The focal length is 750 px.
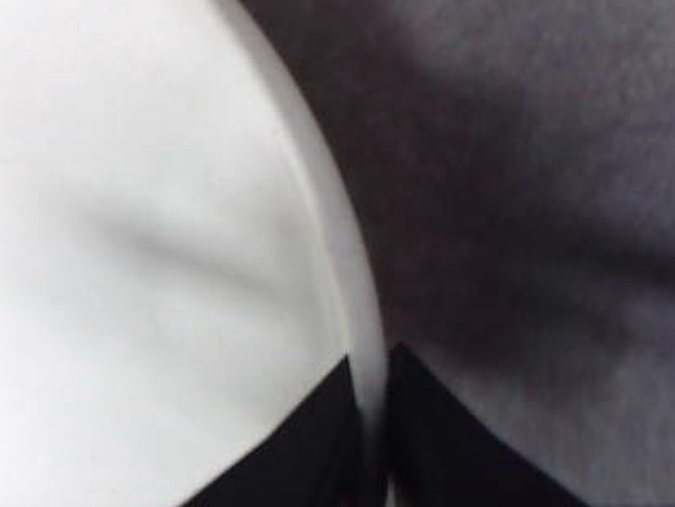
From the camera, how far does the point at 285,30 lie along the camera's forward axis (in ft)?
0.615

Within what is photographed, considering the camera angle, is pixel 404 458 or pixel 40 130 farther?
pixel 40 130

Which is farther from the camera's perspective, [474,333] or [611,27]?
[474,333]

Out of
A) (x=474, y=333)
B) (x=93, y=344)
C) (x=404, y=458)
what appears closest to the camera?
(x=404, y=458)

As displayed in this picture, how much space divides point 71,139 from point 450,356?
0.106 m

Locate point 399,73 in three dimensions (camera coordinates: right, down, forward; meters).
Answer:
(0.014, -0.042, 0.172)

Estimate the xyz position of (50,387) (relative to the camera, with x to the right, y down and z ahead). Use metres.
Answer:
(-0.078, 0.036, 0.211)

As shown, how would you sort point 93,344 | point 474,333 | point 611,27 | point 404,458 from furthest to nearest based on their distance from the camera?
point 93,344
point 474,333
point 611,27
point 404,458

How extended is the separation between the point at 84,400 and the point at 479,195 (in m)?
0.118

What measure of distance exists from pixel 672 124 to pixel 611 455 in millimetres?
72

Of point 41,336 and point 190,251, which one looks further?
point 41,336

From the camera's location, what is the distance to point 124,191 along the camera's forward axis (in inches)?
7.19

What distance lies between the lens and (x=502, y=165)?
6.38 inches

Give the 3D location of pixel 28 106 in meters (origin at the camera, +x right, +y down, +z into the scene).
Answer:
(-0.077, -0.037, 0.191)

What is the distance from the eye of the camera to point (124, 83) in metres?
0.171

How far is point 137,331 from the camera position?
19.2 centimetres

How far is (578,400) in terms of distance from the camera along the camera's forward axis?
6.42 inches

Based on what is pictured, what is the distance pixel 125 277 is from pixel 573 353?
109 mm

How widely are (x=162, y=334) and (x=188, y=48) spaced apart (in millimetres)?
71

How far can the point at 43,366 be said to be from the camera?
212mm

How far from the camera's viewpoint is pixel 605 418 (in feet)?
0.526

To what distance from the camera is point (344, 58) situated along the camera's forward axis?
0.179m

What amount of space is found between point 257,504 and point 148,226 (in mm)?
111
